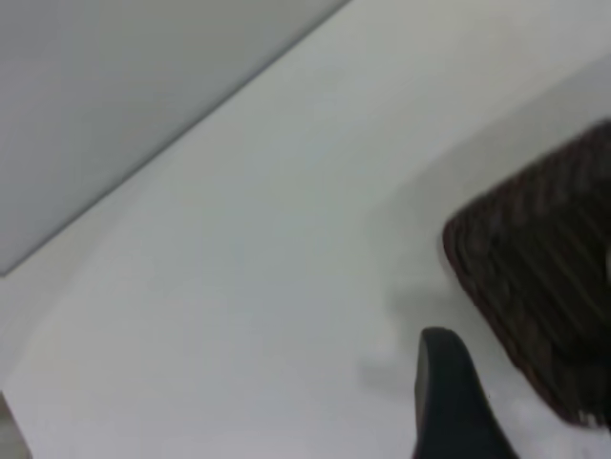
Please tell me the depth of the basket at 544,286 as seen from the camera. Somewhere near 51.4cm.
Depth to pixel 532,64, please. It's roughly 56.6cm from the lens.
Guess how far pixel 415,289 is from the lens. 56.6cm or so.
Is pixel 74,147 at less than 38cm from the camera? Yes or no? No
